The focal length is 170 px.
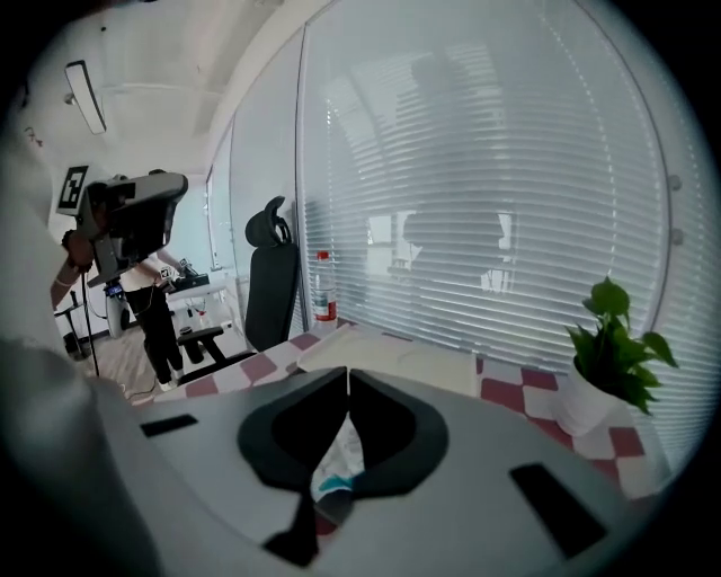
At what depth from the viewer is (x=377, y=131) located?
1.222 feet

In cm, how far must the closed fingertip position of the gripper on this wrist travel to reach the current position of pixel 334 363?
15.8

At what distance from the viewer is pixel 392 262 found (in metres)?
0.462

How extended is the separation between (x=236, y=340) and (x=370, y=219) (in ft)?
3.906

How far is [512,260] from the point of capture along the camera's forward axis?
27.7 centimetres

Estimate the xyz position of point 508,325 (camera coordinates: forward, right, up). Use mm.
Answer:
(303, 344, -87)

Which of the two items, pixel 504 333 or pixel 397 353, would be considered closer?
pixel 397 353

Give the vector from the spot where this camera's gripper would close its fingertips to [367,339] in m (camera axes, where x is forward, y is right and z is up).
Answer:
(0.204, 0.029, -0.047)

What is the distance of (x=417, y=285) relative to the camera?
1.416ft

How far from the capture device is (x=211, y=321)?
0.988 metres

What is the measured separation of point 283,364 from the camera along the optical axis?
336mm

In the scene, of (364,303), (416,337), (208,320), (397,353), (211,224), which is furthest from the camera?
(211,224)

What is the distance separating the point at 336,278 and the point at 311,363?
401 millimetres

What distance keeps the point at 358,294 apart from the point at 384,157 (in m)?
0.422

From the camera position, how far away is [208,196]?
81.27 inches

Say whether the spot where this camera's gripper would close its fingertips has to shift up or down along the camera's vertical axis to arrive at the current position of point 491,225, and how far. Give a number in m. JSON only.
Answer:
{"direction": "up", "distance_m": 0.179}

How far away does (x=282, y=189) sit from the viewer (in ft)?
2.225

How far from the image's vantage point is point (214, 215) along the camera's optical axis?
71.53 inches

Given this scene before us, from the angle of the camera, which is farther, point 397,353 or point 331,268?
point 331,268

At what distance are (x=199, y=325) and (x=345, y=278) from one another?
3.367 feet

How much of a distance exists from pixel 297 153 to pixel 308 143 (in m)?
0.065

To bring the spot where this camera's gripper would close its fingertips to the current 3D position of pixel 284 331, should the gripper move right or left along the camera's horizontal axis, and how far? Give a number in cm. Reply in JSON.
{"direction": "left", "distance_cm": 22.2}

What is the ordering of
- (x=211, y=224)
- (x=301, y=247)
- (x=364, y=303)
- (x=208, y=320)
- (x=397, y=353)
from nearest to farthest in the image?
1. (x=397, y=353)
2. (x=364, y=303)
3. (x=301, y=247)
4. (x=208, y=320)
5. (x=211, y=224)

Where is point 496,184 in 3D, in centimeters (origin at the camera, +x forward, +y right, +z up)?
(25.7, 28.6, 20.9)

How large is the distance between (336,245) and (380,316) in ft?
0.934

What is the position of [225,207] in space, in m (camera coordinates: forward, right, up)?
(1.319, -1.261, 0.762)
